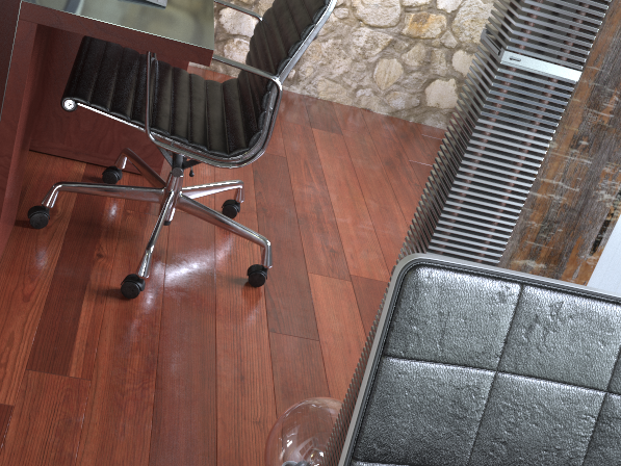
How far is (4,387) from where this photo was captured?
2.00m

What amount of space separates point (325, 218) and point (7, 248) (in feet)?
3.69

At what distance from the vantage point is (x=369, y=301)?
278 centimetres

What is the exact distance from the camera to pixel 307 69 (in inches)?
168

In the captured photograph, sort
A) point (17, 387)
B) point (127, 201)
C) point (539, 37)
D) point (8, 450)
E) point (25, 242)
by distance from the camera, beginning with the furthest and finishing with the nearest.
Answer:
point (127, 201)
point (25, 242)
point (17, 387)
point (8, 450)
point (539, 37)

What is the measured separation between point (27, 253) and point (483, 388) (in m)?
1.72

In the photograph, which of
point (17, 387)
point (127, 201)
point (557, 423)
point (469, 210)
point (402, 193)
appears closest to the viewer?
point (557, 423)

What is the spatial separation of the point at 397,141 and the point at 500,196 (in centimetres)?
286

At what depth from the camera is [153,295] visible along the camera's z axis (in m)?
2.47

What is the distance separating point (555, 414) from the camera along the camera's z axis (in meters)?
1.06

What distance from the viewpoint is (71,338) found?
7.25 feet

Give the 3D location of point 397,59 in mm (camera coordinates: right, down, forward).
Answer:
(412, -817, 4295)

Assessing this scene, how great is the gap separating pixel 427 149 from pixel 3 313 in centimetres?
238

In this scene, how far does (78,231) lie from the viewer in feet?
8.68

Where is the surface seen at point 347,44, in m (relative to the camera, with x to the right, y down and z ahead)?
(0.17, -0.88, 4.24)

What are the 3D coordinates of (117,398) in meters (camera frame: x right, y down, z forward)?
(-0.43, 0.36, 2.07)

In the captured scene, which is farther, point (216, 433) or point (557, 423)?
point (216, 433)

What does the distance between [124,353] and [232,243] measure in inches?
27.6

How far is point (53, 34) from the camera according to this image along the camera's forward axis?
282 centimetres

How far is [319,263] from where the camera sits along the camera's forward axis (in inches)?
114

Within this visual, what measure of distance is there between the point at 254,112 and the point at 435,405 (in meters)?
1.53

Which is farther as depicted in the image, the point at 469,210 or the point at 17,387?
the point at 17,387

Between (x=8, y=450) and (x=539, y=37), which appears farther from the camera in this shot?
(x=8, y=450)
